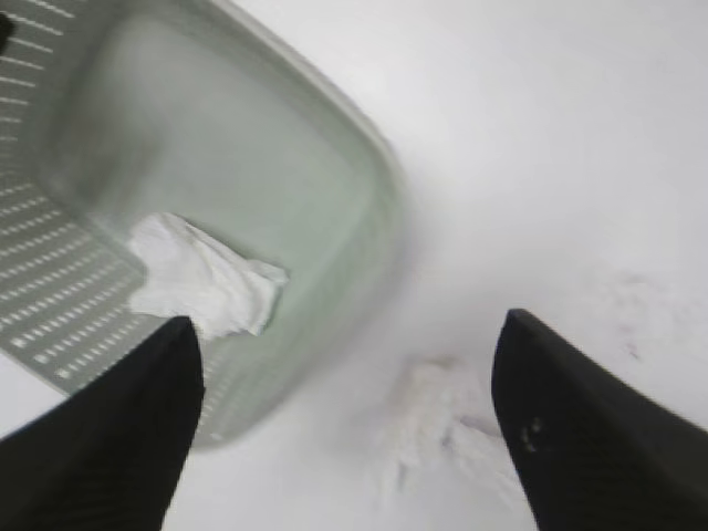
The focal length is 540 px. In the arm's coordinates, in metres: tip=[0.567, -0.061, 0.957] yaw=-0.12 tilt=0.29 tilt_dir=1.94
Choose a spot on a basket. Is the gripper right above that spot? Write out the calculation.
Basket: pixel (365, 188)
Where the gripper would land: (389, 239)
Offset right in the image ≈ -0.012 m
Offset up in the image ≈ 0.027 m
Image right, in the arm's axes = (cos(yaw), sin(yaw)) = (cos(-0.12), sin(-0.12)) = (0.993, -0.120)
Image up, in the arm's axes = (-sin(yaw), cos(yaw)) = (0.120, 0.993)
Move = offset right × image right + offset up × image up = -0.012 × (0.993, -0.120) + 0.027 × (0.120, 0.993) = (-0.009, 0.028) m
Goal = tip + move = (0.567, -0.061) + (-0.009, 0.028) = (0.558, -0.033) m
Length of the move = √((-0.009)² + 0.028²) = 0.029 m
Lined up (within 0.02 m)? 0.029 ≥ 0.02, so no
